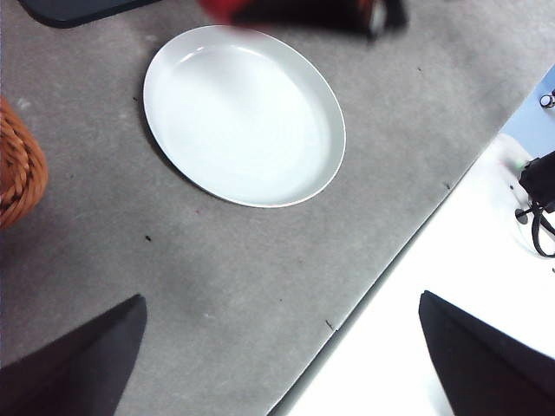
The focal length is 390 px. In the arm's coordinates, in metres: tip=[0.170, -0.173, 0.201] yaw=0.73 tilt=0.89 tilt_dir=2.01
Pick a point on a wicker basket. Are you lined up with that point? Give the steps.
Wicker basket: pixel (23, 171)
Spot straight below the gripper: (200, 366)
Offset right in the image ≈ -0.116 m
Offset up in the image ≈ 0.091 m
Image right, in the arm's axes = (cos(yaw), sin(yaw)) = (cos(0.73), sin(0.73)) = (0.745, 0.667)
Image up, in the arm's axes = (-sin(yaw), cos(yaw)) = (-0.667, 0.745)
Move = offset right * image right + offset up * image up = -0.116 * (0.745, 0.667) + 0.091 * (-0.667, 0.745) = (-0.147, -0.010) m
Target = tip + move = (0.170, -0.173) + (-0.147, -0.010) = (0.023, -0.183) m
Length of the move = sqrt((-0.147)^2 + (-0.010)^2) = 0.147 m
Lined up (within 0.02 m)? 0.147 >= 0.02, so no
